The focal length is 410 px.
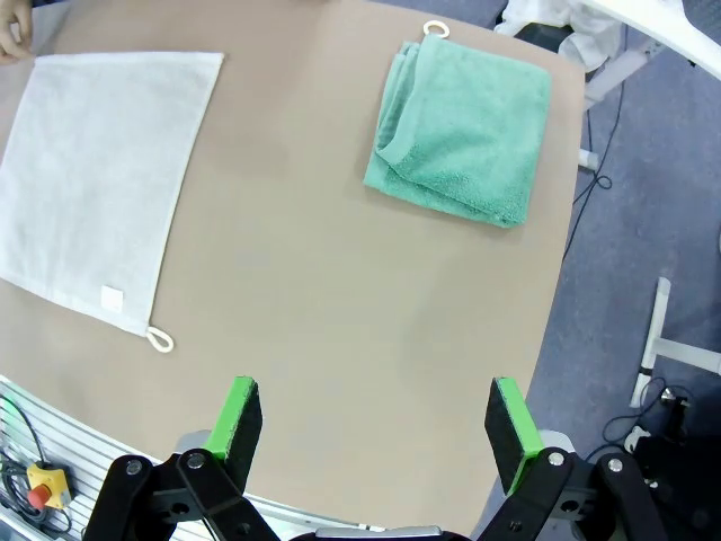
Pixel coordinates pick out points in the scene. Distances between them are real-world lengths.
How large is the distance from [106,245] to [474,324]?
1.415 feet

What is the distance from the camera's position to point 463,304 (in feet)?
1.35

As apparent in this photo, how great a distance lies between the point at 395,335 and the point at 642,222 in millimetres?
1345

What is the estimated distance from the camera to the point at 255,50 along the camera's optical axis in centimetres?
41.5

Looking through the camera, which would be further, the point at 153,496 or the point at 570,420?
the point at 570,420

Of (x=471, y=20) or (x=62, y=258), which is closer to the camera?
(x=62, y=258)

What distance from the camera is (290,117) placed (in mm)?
414

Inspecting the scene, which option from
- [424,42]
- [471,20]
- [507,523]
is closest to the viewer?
[507,523]

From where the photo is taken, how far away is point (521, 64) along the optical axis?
0.39 m

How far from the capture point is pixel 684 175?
1251 mm

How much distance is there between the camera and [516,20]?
0.89 metres

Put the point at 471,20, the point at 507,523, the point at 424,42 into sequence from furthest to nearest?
1. the point at 471,20
2. the point at 424,42
3. the point at 507,523

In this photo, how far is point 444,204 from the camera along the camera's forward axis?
1.299 feet

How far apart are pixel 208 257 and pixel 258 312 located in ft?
0.27

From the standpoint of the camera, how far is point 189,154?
1.371 feet

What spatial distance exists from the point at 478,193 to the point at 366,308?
16.0 cm

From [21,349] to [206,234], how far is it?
34.9 centimetres

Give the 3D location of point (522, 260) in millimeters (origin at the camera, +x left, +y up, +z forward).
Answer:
(-169, 20, 409)

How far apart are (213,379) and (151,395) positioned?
88mm

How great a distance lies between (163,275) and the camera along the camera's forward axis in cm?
42.1

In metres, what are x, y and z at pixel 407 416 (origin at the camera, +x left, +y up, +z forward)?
(-0.048, -0.145, 0.414)

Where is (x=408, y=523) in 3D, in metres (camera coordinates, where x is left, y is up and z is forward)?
(-0.054, -0.284, 0.416)

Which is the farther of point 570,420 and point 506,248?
point 570,420
